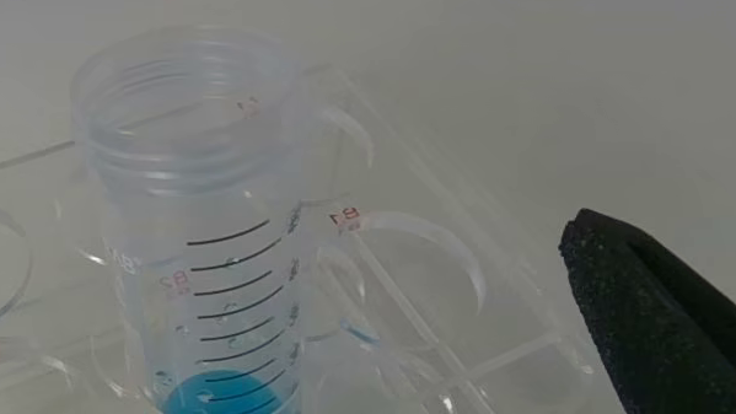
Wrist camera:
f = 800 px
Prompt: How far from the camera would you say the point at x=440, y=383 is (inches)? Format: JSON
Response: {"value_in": 8.8}

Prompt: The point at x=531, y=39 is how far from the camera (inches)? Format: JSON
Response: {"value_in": 13.4}

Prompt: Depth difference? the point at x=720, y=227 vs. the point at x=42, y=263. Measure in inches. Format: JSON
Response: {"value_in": 2.4}

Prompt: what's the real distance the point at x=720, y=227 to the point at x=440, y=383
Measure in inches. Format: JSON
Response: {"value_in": 4.7}

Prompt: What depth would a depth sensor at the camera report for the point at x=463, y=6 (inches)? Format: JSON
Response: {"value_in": 13.7}

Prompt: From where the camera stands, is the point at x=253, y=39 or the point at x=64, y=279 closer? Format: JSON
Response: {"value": "point at x=64, y=279"}

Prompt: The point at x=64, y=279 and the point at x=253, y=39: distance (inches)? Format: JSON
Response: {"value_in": 5.1}

